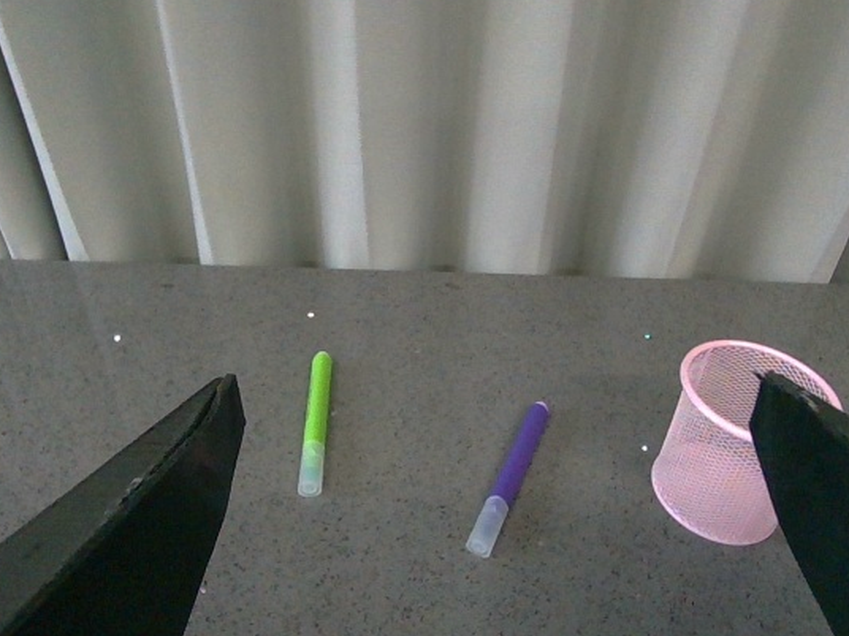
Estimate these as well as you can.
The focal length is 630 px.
Which way should the gripper move sideways to bump into the purple pen at x=510, y=477, left or right, from the camera's view? Right
If you walked around to the far side and faced the camera, would the pink cup at x=729, y=442 be on your left or right relative to the purple pen at x=510, y=477? Left
Splitting the image down the middle, would the left piece hold more or less of the pink cup at x=729, y=442 than the right piece? Less
